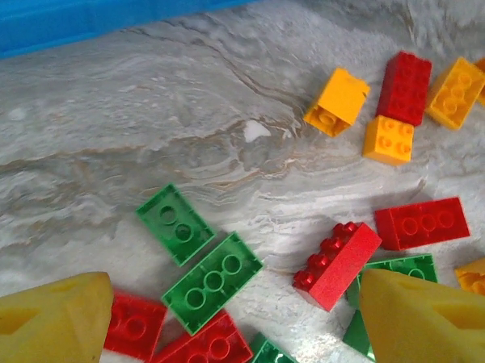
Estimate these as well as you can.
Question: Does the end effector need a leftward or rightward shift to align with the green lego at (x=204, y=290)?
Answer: Left.

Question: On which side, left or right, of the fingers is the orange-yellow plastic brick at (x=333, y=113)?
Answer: Right.

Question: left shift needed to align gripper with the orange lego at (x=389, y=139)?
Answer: Nope.

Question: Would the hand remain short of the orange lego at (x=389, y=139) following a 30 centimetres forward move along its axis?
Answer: Nope.

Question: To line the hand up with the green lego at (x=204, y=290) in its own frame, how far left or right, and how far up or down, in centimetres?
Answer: Left 2.0 centimetres; down 9.2 centimetres.

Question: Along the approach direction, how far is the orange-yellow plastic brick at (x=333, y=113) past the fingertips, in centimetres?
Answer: 16.5 centimetres.

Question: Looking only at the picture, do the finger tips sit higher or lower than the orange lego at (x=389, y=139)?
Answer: Lower.

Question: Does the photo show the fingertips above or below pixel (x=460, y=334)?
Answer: Above.

